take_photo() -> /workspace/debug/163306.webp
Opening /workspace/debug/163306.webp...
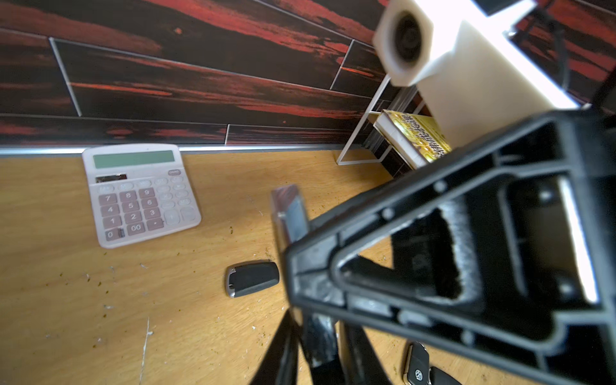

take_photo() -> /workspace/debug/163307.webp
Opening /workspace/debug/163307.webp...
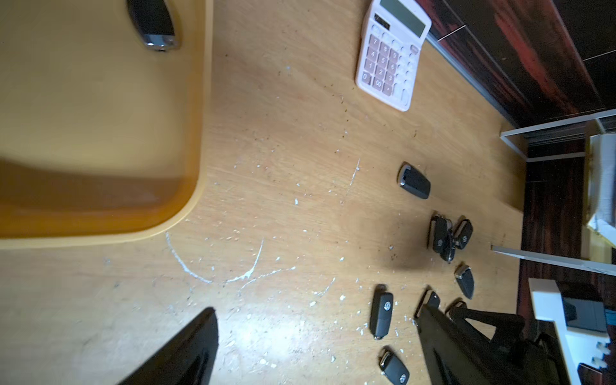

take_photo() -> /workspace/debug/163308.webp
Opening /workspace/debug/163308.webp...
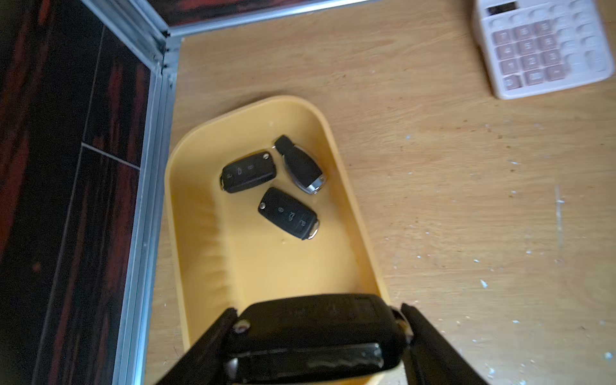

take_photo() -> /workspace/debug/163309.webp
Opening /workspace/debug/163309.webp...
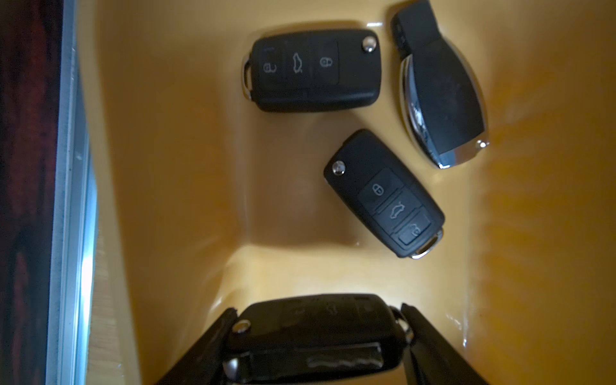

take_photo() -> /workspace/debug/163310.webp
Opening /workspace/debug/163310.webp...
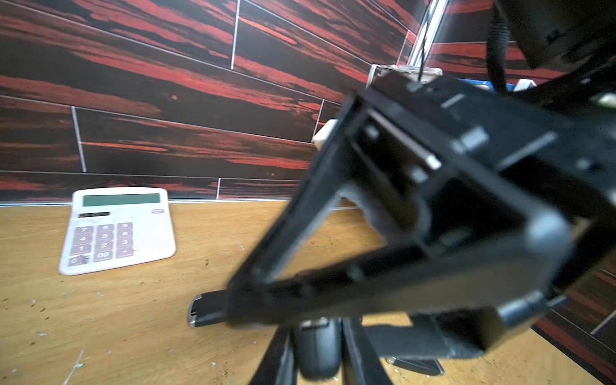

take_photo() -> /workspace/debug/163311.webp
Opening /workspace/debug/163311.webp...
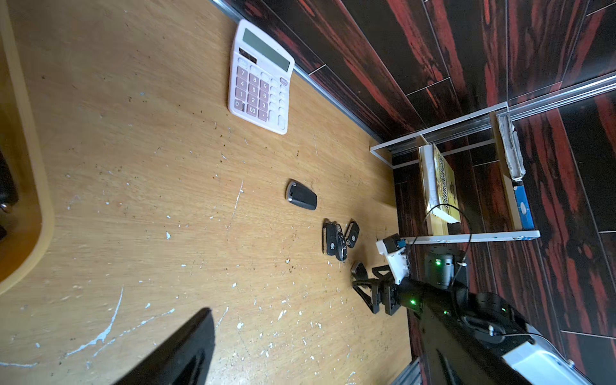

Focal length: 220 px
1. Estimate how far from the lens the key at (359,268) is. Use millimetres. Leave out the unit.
549
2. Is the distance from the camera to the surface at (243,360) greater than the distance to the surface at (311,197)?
Nope
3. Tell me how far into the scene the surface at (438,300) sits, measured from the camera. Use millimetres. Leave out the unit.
381
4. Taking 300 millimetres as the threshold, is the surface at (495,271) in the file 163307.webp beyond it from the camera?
Yep
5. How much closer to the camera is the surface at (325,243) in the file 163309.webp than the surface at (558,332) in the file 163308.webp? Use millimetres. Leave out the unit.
74
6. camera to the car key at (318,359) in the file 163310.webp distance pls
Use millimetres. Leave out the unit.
69
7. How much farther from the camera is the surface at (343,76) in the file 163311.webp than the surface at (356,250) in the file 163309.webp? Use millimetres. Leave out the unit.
435
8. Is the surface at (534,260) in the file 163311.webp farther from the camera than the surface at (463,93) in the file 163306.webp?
Yep
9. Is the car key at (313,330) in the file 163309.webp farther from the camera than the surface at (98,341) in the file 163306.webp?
Nope
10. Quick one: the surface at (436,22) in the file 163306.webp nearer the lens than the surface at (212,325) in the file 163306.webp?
Yep
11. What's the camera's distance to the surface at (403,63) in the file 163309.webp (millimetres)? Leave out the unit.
112
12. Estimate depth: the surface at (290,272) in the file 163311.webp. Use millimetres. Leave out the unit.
396
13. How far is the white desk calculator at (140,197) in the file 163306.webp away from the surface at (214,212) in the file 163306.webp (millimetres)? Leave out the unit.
104
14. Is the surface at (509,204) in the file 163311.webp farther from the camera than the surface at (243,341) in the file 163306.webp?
Yep
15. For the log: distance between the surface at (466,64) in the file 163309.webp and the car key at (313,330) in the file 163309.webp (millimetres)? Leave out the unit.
131
